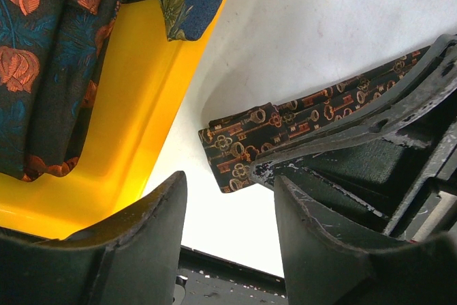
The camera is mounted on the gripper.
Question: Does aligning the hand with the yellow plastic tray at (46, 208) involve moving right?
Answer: No

